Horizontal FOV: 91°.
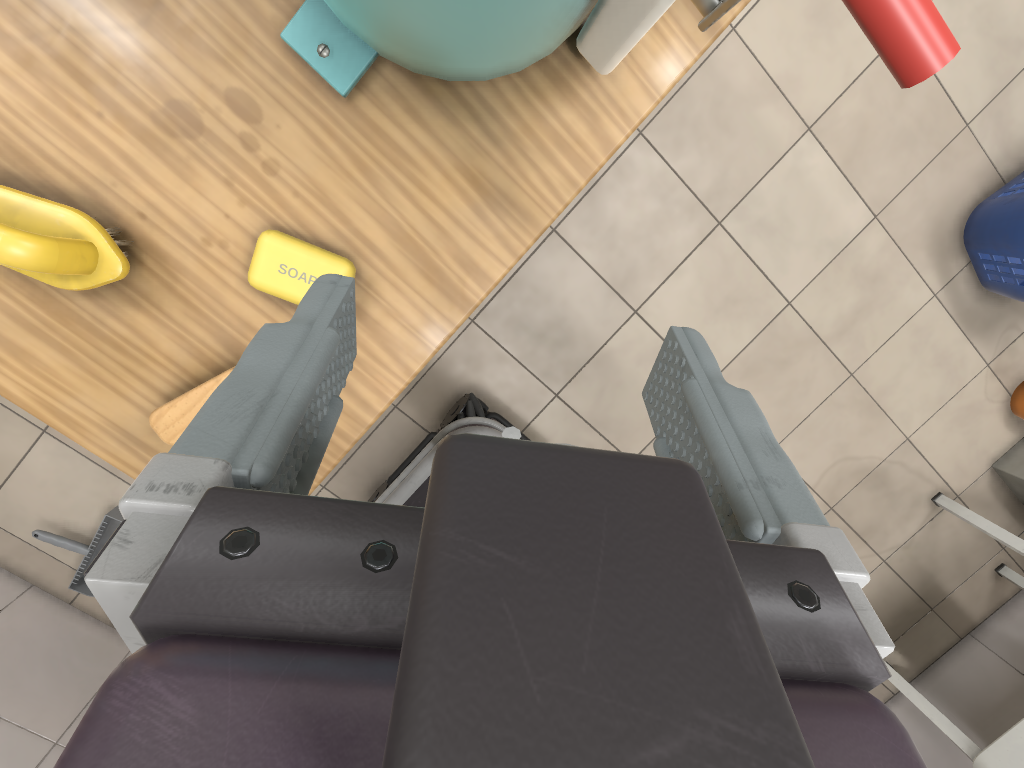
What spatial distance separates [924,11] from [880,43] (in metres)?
0.01

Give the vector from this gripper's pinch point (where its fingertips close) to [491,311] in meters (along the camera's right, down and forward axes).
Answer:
(-0.051, -0.169, 1.101)

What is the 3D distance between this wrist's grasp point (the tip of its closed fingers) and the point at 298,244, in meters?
0.32

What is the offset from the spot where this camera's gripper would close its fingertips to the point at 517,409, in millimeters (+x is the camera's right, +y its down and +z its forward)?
(15, 82, 1179)

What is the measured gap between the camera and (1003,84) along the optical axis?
4.070 feet

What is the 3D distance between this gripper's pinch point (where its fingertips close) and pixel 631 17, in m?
0.25

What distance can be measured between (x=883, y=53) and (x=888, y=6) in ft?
0.06

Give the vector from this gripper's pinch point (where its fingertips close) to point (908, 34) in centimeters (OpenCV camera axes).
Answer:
(16.2, -12.9, 4.6)

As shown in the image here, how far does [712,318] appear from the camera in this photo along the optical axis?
132.6cm

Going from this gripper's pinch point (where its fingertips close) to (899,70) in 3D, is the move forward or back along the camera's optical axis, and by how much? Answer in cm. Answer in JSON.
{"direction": "forward", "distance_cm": 5.7}

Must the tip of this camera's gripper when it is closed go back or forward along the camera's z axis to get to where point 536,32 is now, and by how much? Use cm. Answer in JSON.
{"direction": "forward", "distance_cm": 16.0}

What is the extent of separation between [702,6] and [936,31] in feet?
0.39

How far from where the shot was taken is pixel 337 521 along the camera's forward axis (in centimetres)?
6.9

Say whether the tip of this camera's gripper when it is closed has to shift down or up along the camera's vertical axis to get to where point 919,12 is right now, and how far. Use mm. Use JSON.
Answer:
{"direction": "up", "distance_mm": 135}

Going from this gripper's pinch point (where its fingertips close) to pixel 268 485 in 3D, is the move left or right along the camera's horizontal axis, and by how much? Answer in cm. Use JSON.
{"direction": "left", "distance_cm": 4.6}

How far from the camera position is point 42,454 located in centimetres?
123.8

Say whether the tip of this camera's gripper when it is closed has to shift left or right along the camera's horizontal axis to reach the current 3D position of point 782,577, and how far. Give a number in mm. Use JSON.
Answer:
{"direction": "right", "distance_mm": 41}

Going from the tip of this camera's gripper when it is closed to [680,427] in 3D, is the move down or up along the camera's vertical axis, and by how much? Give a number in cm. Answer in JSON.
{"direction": "down", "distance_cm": 2.6}

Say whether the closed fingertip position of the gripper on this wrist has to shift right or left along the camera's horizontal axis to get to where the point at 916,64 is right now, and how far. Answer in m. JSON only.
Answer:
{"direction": "right", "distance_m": 0.170}

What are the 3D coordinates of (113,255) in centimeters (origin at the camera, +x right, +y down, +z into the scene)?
(-30.5, -9.8, 38.2)
